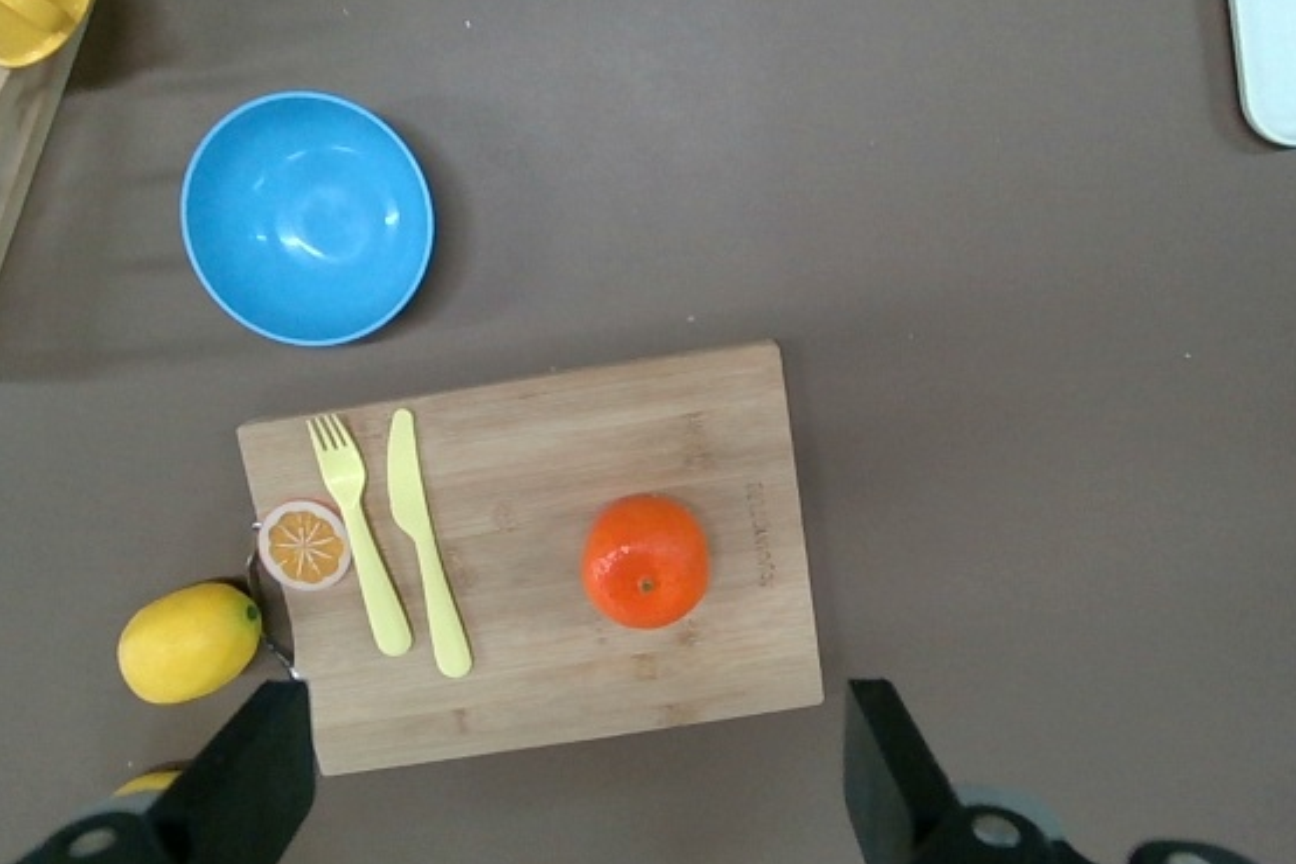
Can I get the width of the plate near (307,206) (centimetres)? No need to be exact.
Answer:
That'd be about 13 centimetres.
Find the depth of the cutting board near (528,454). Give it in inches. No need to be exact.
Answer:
About 22 inches.
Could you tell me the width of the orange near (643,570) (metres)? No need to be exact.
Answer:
The orange near (643,570): about 0.07 metres.
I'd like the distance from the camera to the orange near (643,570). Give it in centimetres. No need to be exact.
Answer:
50 centimetres.
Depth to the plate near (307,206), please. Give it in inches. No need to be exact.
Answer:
Estimated at 20 inches.
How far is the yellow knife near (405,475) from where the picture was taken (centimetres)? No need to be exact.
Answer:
That's 54 centimetres.
